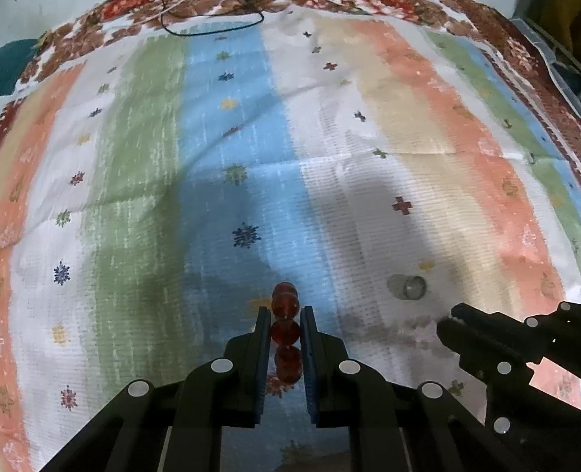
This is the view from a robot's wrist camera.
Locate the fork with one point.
Not in frame.
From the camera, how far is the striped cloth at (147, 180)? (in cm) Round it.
23 cm.
